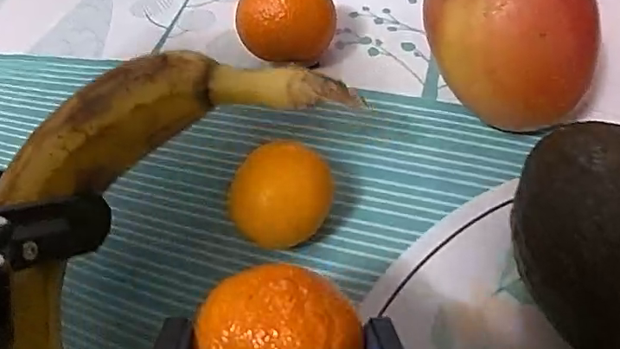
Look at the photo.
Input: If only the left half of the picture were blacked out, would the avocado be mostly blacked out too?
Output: no
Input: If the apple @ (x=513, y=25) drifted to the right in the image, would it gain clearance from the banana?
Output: yes
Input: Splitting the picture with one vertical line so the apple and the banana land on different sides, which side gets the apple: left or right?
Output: right
